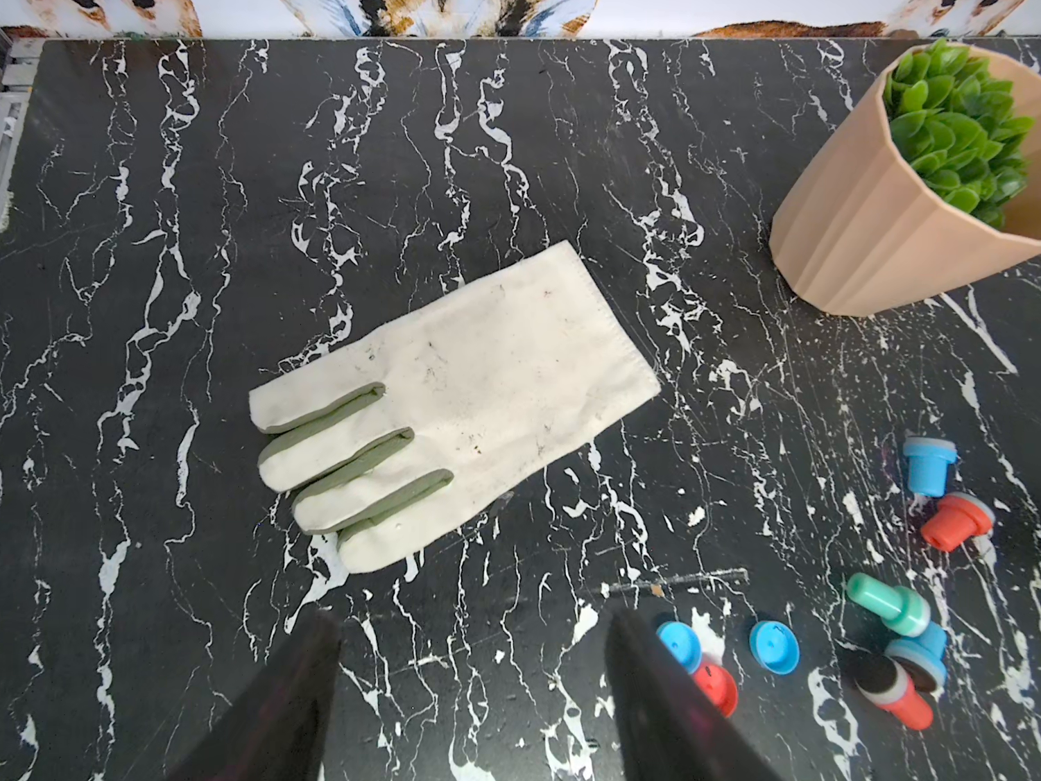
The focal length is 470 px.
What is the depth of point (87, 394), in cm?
30.3
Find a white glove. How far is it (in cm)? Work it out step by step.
Location: (475, 392)
Endpoints: (292, 492), (622, 327)
Size in the image = √((622 − 292)² + (492 − 327)²) = 369 px
Physical size ≈ 24.7 cm
Depth = focal length × physical size / size in the image = 470 × 24.7 / 369 = 31.5 cm
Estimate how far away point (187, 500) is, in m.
0.288
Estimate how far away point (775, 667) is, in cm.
27.9
